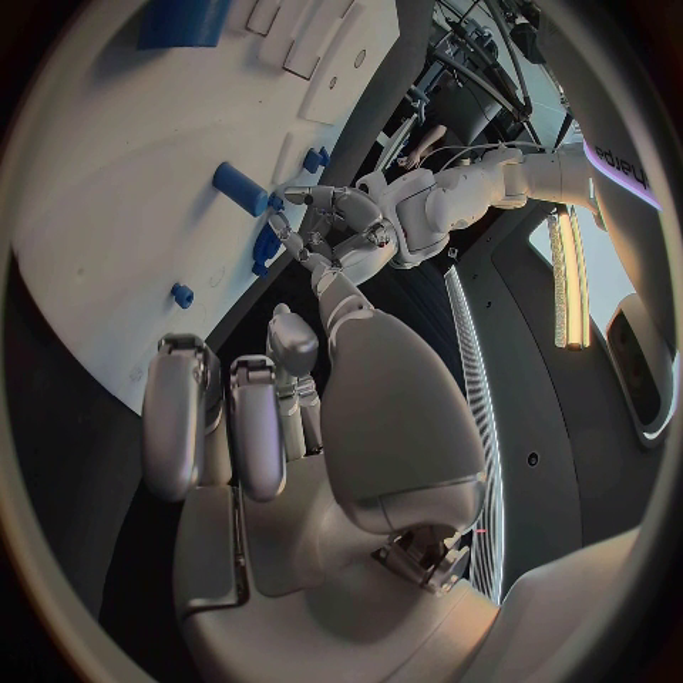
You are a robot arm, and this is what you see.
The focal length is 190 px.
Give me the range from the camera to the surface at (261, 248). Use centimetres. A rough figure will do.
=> about 24 centimetres
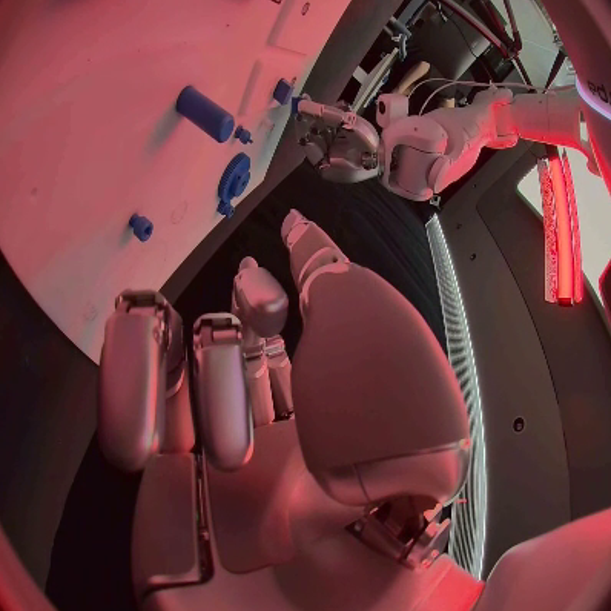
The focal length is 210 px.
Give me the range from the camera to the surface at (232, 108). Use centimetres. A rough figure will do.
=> about 16 centimetres
